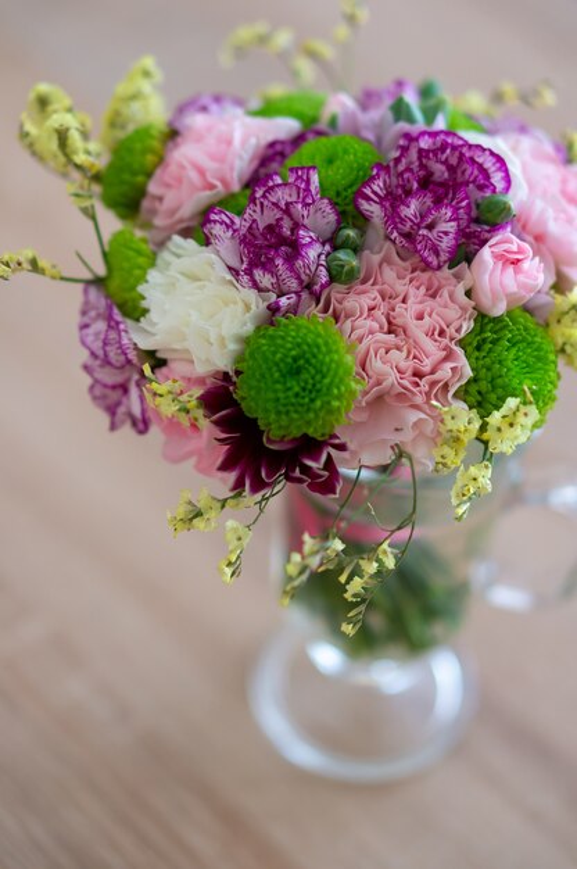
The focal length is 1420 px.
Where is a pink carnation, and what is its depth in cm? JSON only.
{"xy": [402, 350], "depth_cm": 42.6}
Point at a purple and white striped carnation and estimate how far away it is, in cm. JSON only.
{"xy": [434, 195], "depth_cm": 42.9}
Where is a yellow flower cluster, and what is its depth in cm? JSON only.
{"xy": [491, 435], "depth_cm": 41.5}
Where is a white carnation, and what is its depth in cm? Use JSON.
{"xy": [196, 308], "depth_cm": 43.0}
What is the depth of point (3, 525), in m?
0.680
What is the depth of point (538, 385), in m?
0.432
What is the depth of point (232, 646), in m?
0.664
